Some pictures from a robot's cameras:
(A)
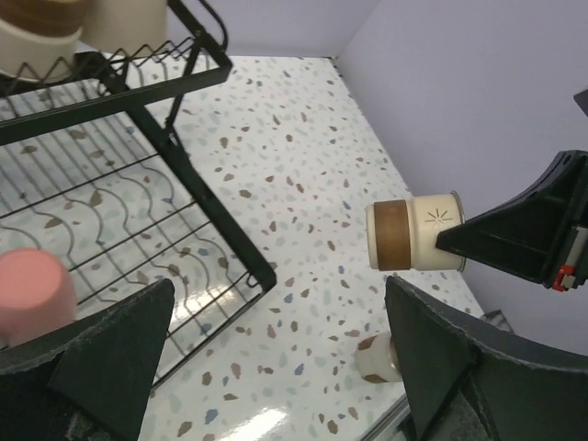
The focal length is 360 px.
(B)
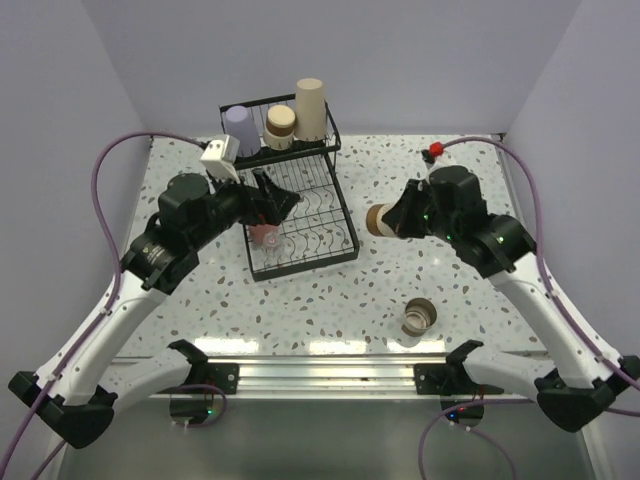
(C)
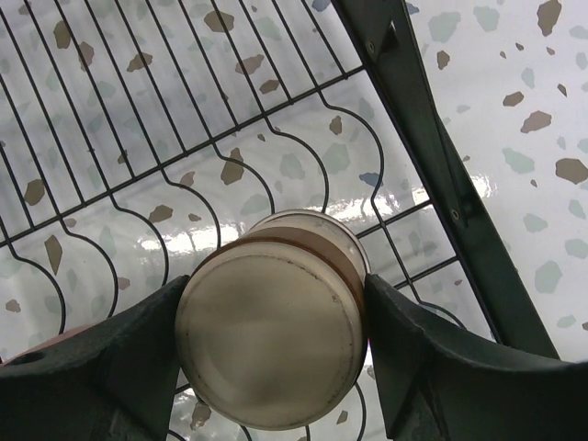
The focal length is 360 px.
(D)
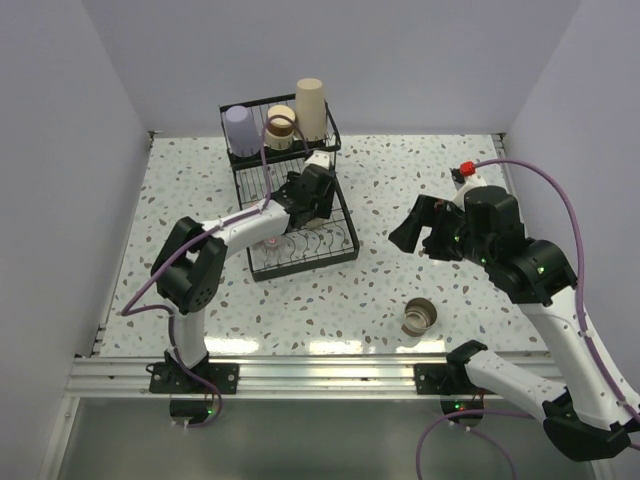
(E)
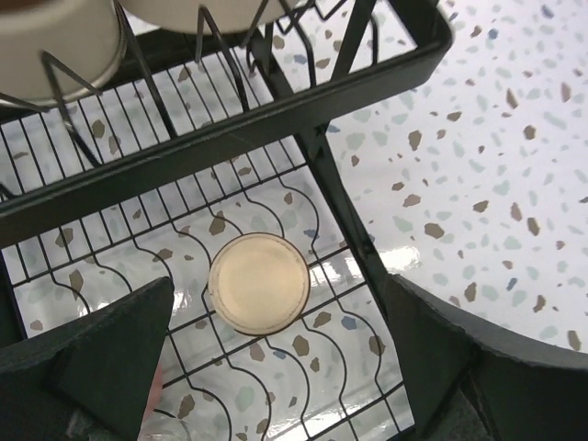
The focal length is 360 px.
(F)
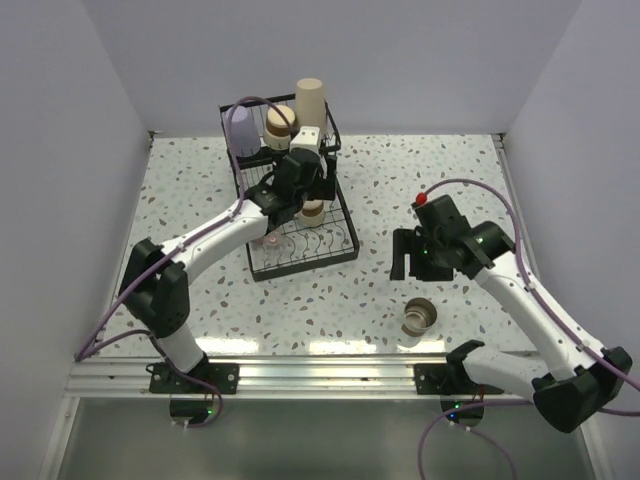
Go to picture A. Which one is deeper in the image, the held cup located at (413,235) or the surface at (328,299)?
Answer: The surface at (328,299) is deeper.
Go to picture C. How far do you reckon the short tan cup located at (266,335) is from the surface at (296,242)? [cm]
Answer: Just about 3.5 centimetres.
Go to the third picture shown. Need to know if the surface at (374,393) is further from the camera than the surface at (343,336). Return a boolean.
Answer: true
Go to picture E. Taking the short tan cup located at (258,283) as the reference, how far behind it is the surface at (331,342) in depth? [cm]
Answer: Roughly 10.2 centimetres.
